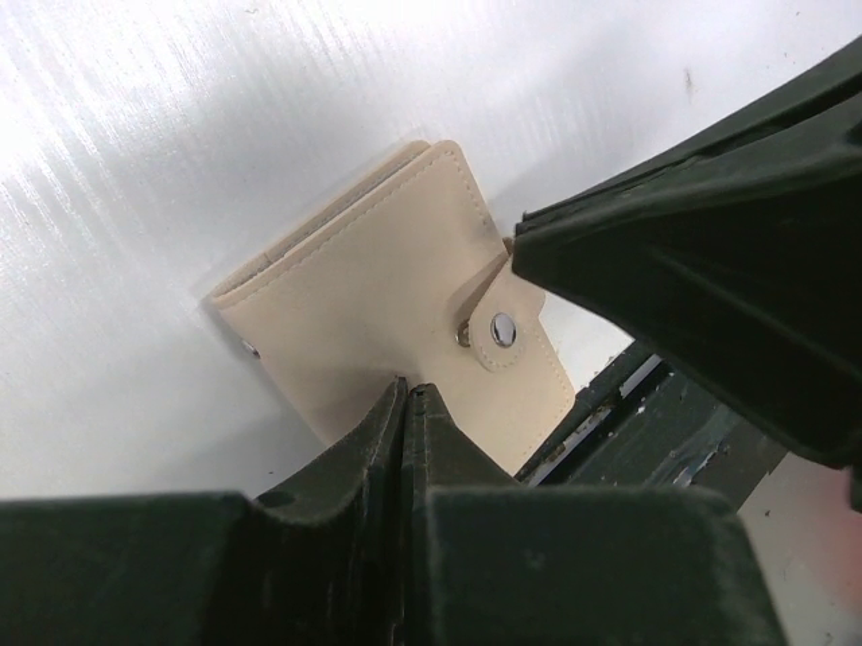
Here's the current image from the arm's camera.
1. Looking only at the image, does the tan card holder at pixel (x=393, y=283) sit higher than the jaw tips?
yes
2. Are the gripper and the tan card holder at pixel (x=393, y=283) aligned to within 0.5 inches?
no
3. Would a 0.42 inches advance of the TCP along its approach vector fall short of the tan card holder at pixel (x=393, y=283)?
yes
